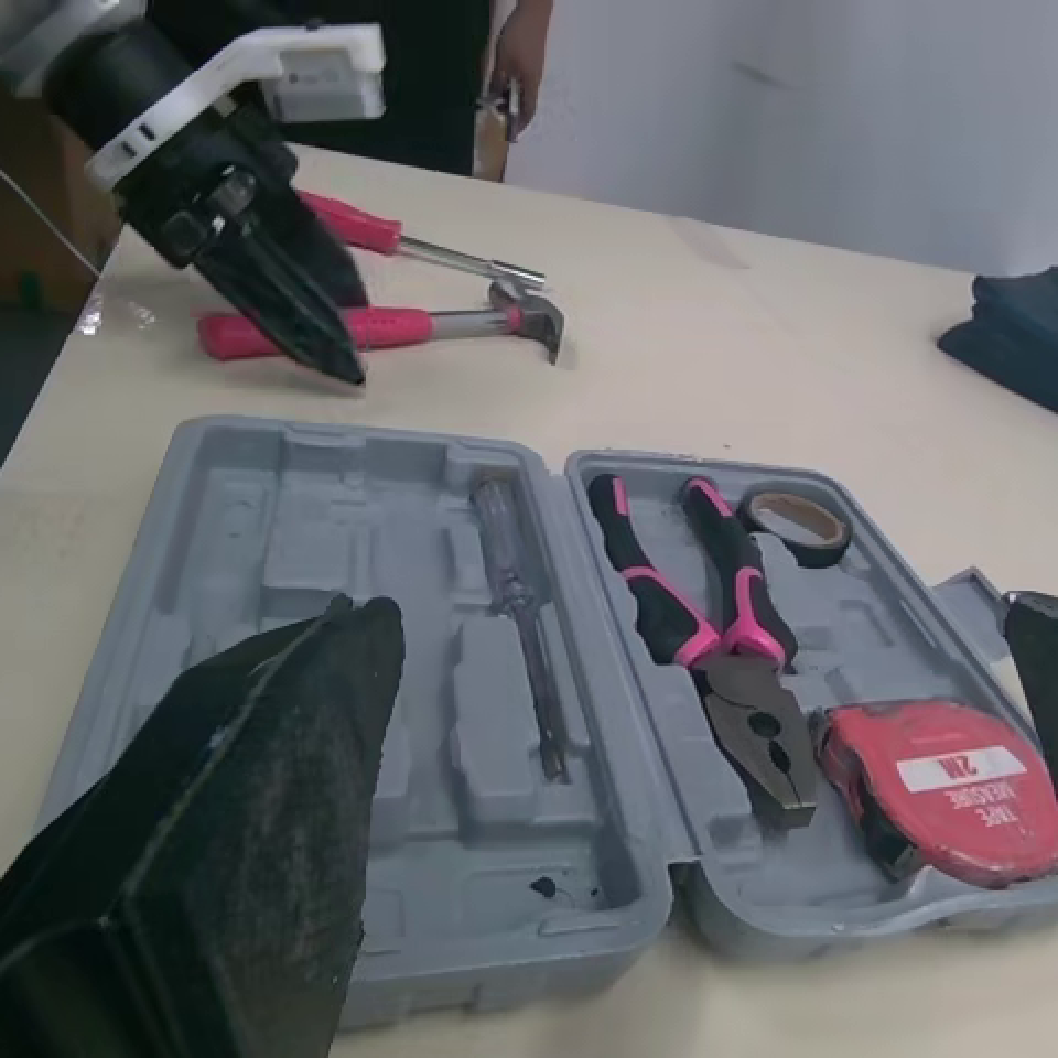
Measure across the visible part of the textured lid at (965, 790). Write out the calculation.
Physical span ≈ 5.6 cm
Endpoints: (913, 702), (1019, 880)
Span in the image = √((1019 - 913)² + (880 - 702)²) = 207 px
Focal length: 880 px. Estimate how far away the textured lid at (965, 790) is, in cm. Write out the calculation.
Depth = focal length · physical span / span in the image = 880 · 5.6 / 207 = 23.8 cm
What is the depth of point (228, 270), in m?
0.334
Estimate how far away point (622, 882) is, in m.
0.188
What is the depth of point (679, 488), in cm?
34.5
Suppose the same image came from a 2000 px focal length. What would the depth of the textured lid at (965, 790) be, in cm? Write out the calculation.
Depth = focal length · physical span / span in the image = 2000 · 5.6 / 207 = 54.1 cm
